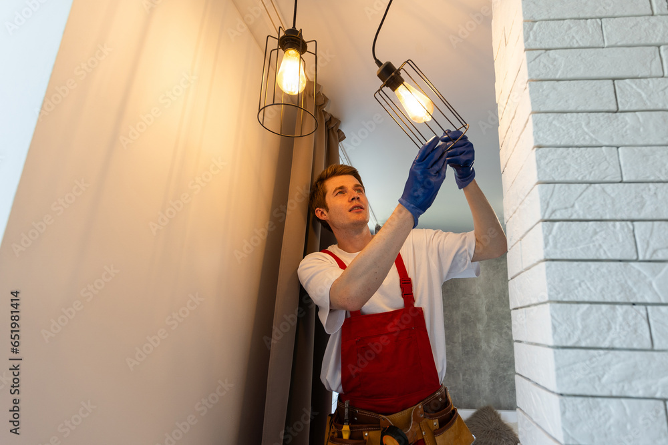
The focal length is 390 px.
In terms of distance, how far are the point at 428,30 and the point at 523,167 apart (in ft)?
3.89

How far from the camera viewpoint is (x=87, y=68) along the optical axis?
76 cm

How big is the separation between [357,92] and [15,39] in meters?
1.58

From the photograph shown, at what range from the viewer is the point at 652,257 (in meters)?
0.53

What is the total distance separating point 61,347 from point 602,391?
861mm

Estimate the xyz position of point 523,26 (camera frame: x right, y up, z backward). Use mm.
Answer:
(319, 331, -650)

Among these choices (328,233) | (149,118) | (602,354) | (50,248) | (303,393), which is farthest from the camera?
(328,233)

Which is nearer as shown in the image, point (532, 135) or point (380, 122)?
point (532, 135)

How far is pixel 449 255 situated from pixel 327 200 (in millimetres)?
563

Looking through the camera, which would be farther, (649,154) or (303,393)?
(303,393)

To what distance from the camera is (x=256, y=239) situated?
155cm

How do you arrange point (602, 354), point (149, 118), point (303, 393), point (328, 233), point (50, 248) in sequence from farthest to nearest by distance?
point (328, 233) > point (303, 393) > point (149, 118) > point (50, 248) > point (602, 354)

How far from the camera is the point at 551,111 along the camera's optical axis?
609 millimetres

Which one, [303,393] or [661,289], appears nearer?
[661,289]

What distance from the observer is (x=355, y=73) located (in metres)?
1.88

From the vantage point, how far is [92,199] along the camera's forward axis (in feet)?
2.52

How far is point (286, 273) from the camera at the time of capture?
153 centimetres

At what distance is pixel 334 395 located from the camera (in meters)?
3.08

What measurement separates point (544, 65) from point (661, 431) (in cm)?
54

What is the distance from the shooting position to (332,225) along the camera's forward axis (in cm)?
168

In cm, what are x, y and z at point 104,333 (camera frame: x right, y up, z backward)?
(-47, -23, -79)

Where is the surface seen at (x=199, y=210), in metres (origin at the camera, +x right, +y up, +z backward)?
(-0.41, 0.04, -1.17)

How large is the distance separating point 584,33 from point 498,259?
4.47 meters
